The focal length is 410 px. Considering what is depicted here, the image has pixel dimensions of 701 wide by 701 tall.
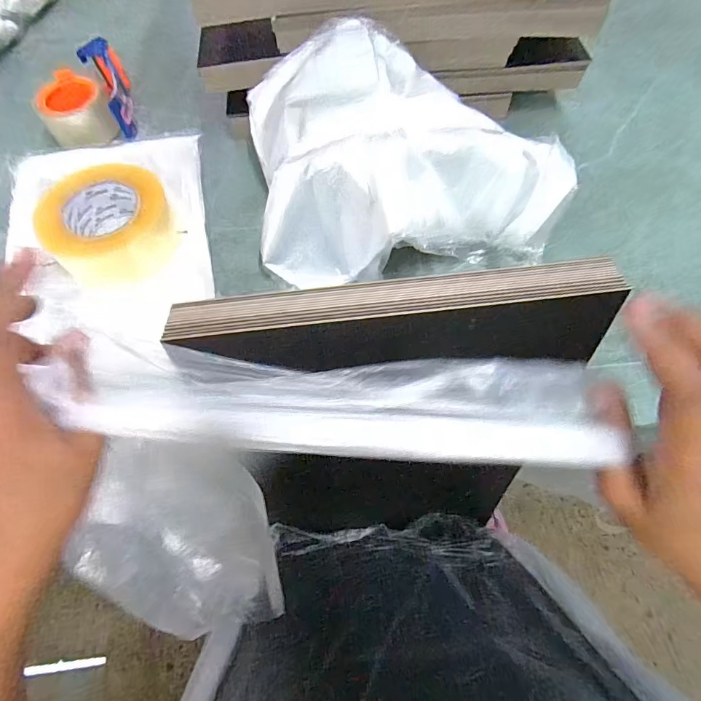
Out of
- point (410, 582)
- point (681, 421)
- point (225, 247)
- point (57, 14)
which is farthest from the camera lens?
point (57, 14)

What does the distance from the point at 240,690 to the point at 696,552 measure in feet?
0.891

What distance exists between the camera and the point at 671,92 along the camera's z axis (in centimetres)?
59.7

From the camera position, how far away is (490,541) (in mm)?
430

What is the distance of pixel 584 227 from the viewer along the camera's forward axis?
48.6 cm

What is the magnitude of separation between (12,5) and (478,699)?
1082 mm

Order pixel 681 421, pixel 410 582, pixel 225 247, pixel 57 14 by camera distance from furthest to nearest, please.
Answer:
pixel 57 14, pixel 225 247, pixel 410 582, pixel 681 421

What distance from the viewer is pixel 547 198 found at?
40.2 centimetres

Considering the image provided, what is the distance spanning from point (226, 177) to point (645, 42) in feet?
2.292

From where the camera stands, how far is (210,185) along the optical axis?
1.713 feet

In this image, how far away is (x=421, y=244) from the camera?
0.426 metres

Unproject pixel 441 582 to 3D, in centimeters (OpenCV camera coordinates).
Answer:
(8.0, 20.5, 35.8)

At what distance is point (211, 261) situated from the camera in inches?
18.59

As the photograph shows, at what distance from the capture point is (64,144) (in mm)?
562

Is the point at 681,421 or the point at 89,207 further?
the point at 89,207

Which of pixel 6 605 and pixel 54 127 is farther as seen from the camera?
pixel 54 127

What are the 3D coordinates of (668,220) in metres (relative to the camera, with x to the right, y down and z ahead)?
(0.380, -0.155, 0.485)

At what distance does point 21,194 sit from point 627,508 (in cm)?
66.4

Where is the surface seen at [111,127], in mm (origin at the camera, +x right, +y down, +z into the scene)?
(-326, -305, 556)

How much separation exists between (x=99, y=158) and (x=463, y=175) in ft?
1.514

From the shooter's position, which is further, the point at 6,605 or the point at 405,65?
the point at 405,65

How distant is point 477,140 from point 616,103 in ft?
1.184

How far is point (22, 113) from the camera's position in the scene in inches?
23.75
